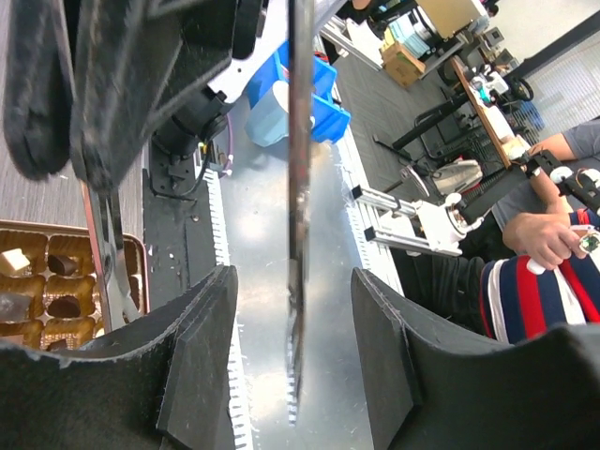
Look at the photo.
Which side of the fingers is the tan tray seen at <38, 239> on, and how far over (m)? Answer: Left 0.255 metres
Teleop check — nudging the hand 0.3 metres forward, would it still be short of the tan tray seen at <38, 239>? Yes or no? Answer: No
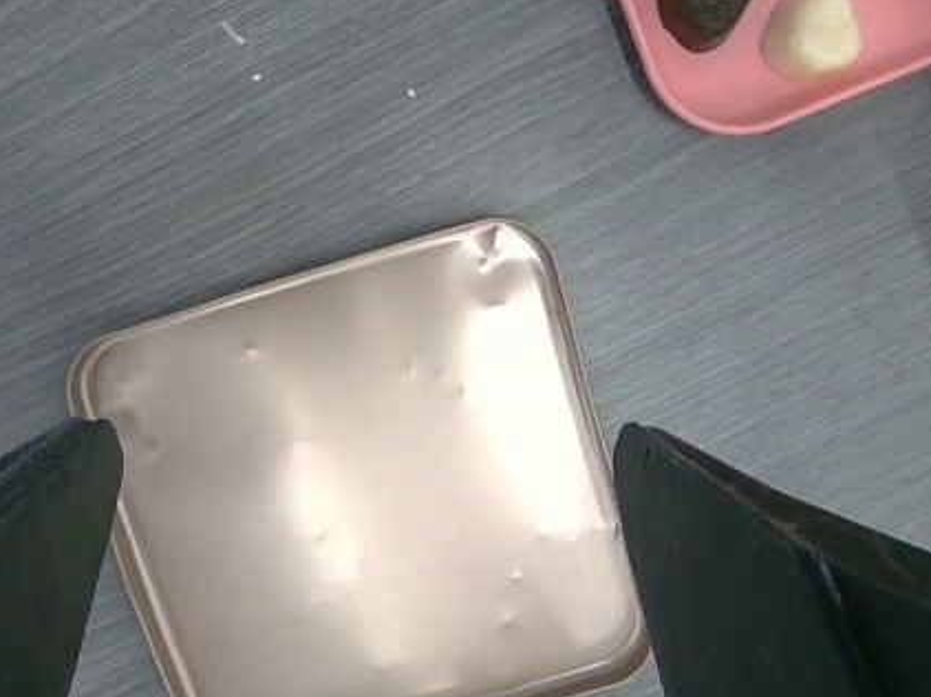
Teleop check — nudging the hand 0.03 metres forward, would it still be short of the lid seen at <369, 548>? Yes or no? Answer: Yes
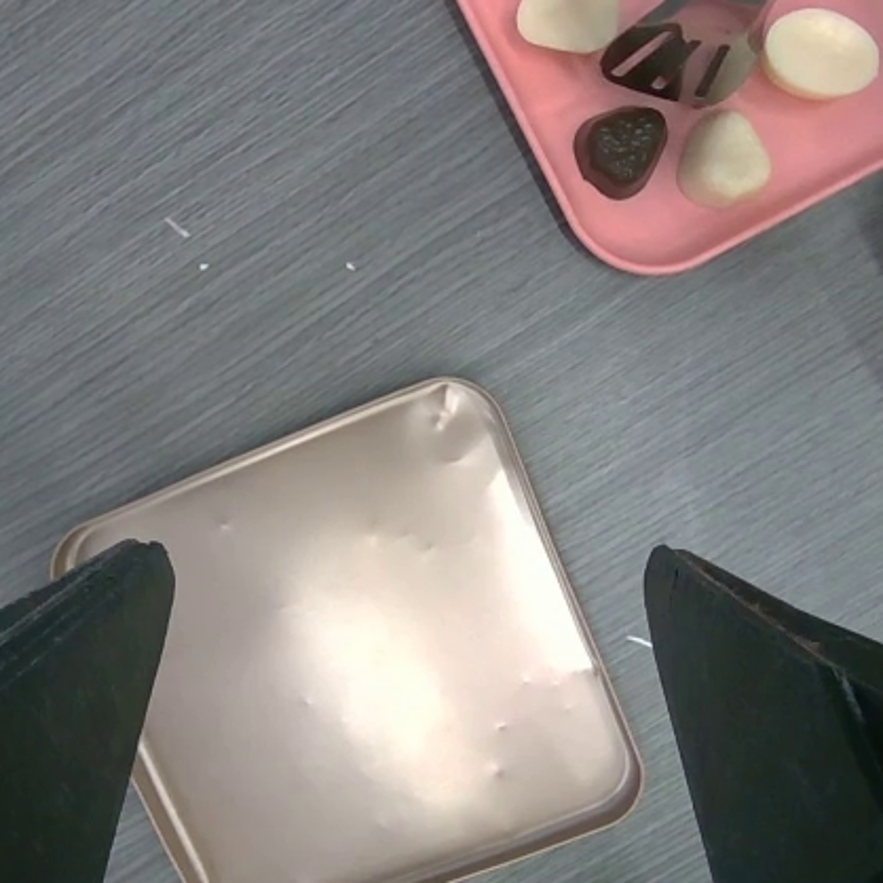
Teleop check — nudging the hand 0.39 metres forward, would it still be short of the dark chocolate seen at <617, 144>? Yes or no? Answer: No
